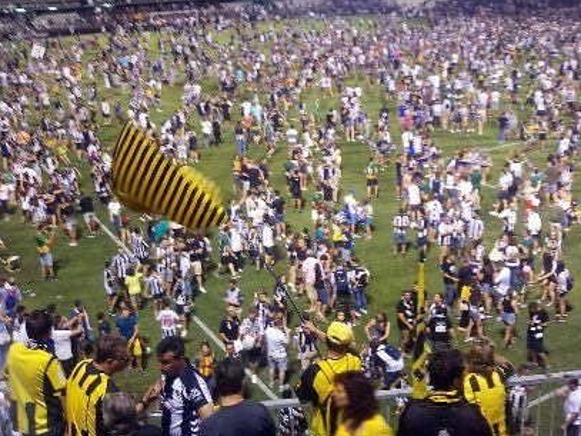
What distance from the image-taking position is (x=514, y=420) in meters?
6.22

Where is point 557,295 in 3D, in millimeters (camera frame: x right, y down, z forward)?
(5192, 1499, 14148)

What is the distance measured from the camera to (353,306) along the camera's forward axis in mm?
14907

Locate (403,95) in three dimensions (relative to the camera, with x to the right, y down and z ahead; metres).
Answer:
(4.71, -5.12, 30.52)

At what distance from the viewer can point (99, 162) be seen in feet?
76.3

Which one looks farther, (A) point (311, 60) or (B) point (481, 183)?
(A) point (311, 60)

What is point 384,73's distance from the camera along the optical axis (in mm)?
35523

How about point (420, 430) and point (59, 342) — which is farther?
point (59, 342)

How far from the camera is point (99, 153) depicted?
941 inches

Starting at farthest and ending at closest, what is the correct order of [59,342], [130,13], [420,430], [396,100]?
1. [130,13]
2. [396,100]
3. [59,342]
4. [420,430]

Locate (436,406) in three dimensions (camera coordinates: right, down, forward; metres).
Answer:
(0.83, 1.08, 4.17)

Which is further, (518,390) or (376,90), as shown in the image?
(376,90)

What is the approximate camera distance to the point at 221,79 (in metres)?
34.2

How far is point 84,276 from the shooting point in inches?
693

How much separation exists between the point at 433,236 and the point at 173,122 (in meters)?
12.4

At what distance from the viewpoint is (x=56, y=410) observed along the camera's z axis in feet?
16.0

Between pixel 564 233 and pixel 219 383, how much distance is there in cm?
1559

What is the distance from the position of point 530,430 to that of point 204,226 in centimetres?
323

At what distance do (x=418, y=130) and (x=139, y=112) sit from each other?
35.4ft

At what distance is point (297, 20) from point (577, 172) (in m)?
33.1

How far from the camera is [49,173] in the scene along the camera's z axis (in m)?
22.6

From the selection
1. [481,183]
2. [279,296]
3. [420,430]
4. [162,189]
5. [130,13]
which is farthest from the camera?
[130,13]

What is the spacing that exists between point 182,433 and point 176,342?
2.00ft
